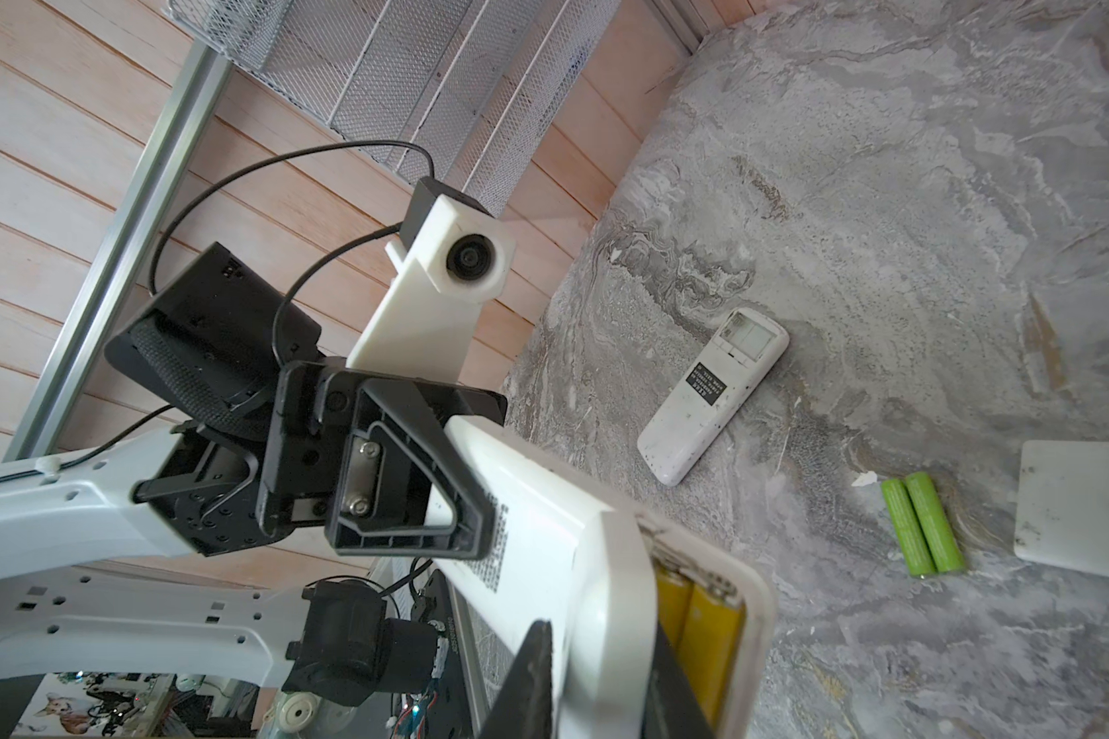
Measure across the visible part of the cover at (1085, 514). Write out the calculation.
Real size ≈ 4.8 cm
Edges: (1081, 572), (1091, 441)
Size in pixels = √((1091 - 1081)² + (572 - 441)²) = 131 px
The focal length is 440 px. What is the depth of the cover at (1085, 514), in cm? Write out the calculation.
Distance from the camera = focal length × real size / size in pixels = 440 × 4.8 / 131 = 16.1 cm
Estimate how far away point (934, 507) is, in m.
0.204
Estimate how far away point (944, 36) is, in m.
0.311
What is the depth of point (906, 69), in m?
0.325
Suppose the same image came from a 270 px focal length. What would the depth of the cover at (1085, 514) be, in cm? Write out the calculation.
Distance from the camera = focal length × real size / size in pixels = 270 × 4.8 / 131 = 9.9 cm
